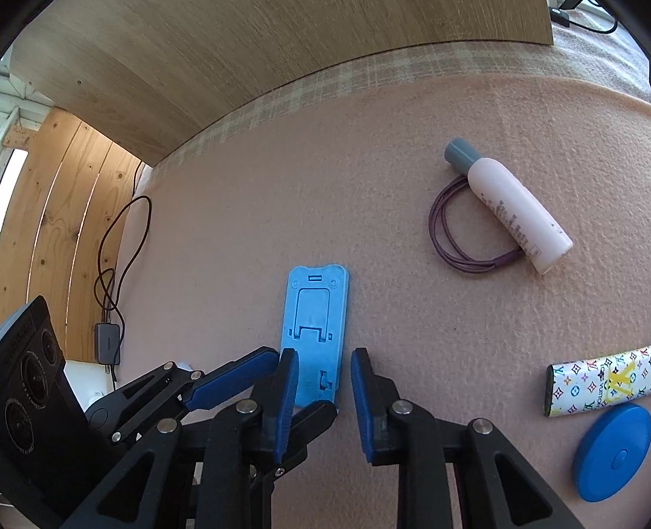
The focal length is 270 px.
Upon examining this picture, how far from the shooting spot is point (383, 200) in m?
0.134

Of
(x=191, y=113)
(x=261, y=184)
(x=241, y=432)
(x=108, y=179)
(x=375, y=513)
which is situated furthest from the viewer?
(x=108, y=179)

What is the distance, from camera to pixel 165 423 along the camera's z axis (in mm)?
62

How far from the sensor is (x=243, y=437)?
0.204ft

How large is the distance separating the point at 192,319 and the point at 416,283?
0.590 feet

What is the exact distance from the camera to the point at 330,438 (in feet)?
0.389

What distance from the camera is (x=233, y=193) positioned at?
204 mm

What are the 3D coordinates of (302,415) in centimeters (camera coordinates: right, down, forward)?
(-1.0, 6.2, 9.7)

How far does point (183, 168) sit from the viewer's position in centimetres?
28.3

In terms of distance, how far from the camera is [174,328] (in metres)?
0.215

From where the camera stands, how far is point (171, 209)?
27.2cm

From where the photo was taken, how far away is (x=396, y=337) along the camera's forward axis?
11.5 centimetres

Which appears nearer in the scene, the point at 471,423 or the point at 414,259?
the point at 471,423

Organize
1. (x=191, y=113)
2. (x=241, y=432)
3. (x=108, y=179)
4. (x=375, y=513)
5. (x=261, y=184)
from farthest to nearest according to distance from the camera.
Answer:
(x=108, y=179)
(x=191, y=113)
(x=261, y=184)
(x=375, y=513)
(x=241, y=432)

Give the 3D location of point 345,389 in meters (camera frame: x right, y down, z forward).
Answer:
(0.010, 0.062, 0.122)

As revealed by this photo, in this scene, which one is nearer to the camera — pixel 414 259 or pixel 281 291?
pixel 414 259

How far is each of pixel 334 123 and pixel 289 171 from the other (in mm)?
46

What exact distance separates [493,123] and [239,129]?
0.726 ft

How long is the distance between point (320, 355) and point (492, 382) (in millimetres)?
83

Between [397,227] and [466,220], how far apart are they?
0.113 ft

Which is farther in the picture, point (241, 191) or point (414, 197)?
point (241, 191)

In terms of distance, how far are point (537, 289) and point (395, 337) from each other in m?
0.069

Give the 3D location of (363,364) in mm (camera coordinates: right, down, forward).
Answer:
(16, 41, 103)
